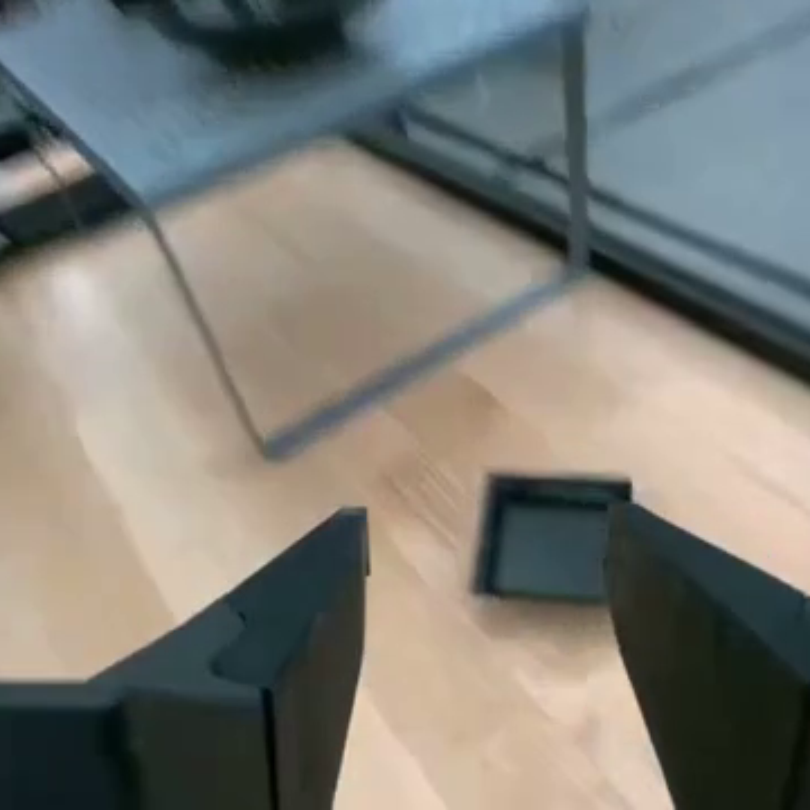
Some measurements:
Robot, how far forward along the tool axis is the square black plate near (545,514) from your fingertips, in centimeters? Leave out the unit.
18.6
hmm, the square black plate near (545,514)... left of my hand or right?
right
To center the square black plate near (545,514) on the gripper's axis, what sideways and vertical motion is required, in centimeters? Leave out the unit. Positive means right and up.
4.8, -9.8
